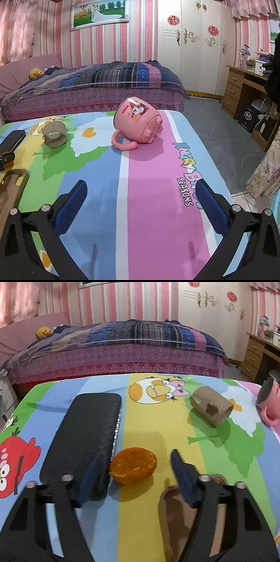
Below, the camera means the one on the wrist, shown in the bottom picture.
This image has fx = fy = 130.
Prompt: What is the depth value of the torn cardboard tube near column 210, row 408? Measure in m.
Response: 0.159 m.

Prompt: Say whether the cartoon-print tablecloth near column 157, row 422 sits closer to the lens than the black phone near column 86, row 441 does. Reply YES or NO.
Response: NO.

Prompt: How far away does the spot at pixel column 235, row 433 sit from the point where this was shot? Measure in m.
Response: 0.165 m.

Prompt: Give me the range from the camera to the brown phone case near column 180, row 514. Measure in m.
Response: 0.097 m.

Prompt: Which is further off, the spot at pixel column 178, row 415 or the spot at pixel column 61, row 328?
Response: The spot at pixel column 61, row 328.

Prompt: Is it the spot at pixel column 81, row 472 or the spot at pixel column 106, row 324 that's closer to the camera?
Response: The spot at pixel column 81, row 472.

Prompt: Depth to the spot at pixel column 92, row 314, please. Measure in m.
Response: 1.929 m.

